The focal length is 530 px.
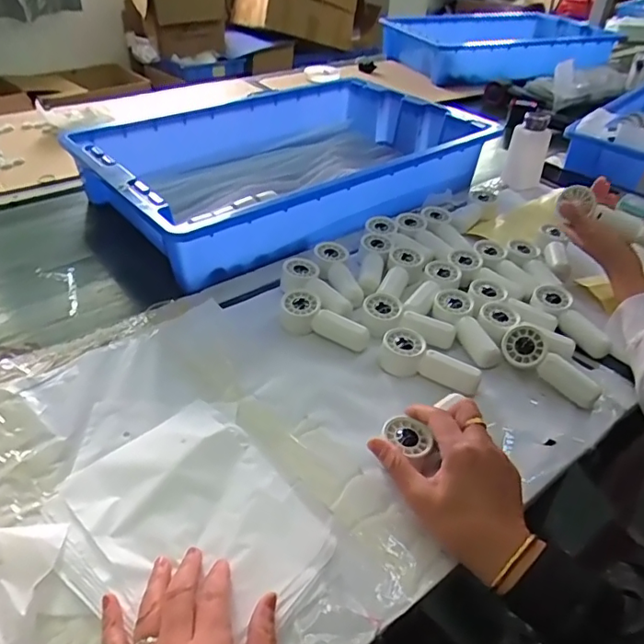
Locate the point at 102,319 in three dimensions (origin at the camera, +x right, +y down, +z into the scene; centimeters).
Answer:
(-27.5, -0.3, 66.8)

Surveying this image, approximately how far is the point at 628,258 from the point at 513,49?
991mm

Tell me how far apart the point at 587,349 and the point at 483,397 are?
0.549ft

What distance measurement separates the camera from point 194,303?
26.15 inches

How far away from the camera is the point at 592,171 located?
1.02 meters

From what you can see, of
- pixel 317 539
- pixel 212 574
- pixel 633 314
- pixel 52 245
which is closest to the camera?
pixel 212 574

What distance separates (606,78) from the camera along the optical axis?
1366 mm

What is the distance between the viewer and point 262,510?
44.5 centimetres

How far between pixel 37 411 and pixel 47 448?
54 mm

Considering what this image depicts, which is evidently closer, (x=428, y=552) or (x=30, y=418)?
(x=428, y=552)

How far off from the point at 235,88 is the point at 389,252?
3.222ft

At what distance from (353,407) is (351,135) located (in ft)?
2.78

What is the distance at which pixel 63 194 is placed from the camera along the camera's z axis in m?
0.92

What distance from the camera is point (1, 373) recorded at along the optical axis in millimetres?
563

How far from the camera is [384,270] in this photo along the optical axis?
72.7 centimetres

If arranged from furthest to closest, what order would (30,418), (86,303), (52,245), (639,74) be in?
(639,74)
(52,245)
(86,303)
(30,418)

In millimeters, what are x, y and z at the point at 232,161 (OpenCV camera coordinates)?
(-176, -315, 1048)

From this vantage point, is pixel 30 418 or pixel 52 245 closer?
pixel 30 418

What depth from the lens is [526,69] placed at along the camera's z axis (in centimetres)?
143.0

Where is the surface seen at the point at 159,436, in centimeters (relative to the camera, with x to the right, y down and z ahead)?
(-15.0, 10.6, 49.4)

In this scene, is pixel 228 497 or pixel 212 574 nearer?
pixel 212 574

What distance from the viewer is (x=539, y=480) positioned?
1.617ft

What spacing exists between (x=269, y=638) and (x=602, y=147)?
96.5 cm
